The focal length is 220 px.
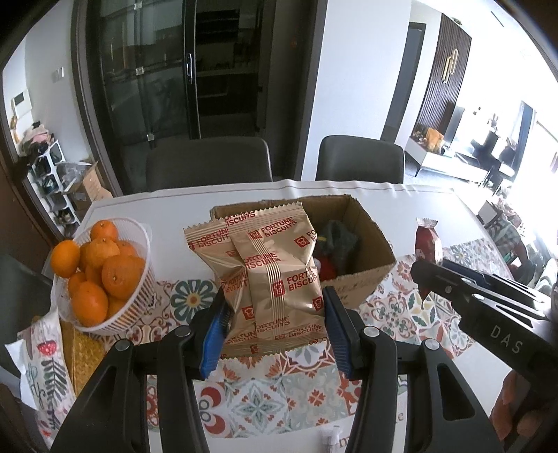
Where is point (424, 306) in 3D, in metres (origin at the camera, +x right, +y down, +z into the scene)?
(0.324, 0.153, 0.371)

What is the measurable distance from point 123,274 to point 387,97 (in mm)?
1684

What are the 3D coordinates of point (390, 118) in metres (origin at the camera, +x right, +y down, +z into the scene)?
(1.705, -1.768, 2.527)

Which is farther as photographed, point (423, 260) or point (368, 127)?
point (368, 127)

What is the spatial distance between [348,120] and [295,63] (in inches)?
21.53

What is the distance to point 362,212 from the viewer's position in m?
0.325

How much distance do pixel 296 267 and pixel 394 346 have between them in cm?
5.6

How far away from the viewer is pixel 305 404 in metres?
0.255

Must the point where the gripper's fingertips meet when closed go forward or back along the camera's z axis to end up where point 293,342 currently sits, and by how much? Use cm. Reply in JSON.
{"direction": "back", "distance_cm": 2.9}

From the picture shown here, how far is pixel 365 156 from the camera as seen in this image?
25.87 inches

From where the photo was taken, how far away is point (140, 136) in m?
1.174

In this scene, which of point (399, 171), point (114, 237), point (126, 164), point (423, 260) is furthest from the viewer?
point (126, 164)

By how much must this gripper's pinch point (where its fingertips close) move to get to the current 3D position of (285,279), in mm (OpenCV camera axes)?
(4, -16, -37)

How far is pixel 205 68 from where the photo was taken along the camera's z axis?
2.272 meters

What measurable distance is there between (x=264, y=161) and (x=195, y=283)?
374 mm

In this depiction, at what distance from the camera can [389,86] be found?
1051 millimetres

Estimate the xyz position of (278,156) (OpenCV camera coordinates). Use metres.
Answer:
(0.018, -0.661, 1.671)

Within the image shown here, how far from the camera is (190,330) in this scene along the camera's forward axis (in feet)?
0.246

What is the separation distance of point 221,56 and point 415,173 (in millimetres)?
3121

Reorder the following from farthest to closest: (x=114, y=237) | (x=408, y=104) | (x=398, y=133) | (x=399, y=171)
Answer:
(x=398, y=133)
(x=408, y=104)
(x=399, y=171)
(x=114, y=237)

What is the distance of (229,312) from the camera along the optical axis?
0.094m

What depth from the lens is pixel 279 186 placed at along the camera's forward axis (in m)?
0.589

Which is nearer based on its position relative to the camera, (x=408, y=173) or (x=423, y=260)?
(x=423, y=260)

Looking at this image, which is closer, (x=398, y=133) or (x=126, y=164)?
(x=126, y=164)

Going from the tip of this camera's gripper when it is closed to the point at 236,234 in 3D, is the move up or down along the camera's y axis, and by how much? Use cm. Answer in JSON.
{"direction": "up", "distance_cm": 3.6}

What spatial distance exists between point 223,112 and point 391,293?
317.6 cm

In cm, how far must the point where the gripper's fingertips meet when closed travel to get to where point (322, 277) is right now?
21.4
